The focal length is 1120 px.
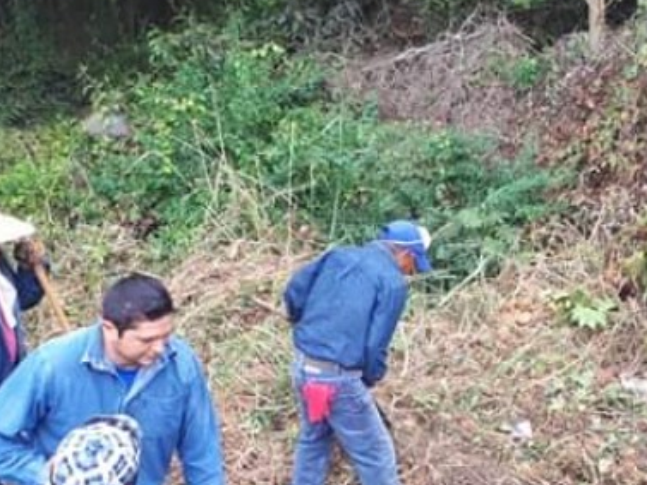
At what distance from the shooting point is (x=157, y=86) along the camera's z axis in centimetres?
826

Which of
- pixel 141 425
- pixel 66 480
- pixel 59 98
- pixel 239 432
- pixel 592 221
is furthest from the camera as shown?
pixel 59 98

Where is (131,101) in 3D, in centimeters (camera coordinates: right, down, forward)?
(-144, -105, 866)

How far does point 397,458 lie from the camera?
5109mm

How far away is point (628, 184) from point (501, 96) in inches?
67.6

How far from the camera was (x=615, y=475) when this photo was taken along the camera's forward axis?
502 centimetres

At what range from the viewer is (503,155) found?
7.52 m

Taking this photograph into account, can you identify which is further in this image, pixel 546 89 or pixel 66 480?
pixel 546 89

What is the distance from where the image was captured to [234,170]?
24.4ft

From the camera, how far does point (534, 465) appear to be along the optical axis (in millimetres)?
5110

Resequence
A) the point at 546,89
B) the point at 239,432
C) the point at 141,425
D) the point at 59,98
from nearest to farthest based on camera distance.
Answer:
the point at 141,425, the point at 239,432, the point at 546,89, the point at 59,98

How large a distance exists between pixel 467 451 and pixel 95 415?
242 centimetres

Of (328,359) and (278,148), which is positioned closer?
(328,359)

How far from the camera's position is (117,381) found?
10.5 ft

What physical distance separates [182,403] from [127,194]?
4.43 metres

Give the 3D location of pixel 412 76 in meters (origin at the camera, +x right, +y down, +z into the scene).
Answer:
(0.67, -1.24, 8.49)

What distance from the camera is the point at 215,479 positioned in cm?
346

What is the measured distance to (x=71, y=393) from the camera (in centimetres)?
319

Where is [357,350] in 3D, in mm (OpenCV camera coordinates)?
(139, 436, 4510)

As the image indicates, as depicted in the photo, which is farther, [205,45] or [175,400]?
[205,45]

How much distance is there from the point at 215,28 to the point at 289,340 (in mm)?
4013

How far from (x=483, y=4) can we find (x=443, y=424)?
187 inches

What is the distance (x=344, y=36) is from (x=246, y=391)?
441cm
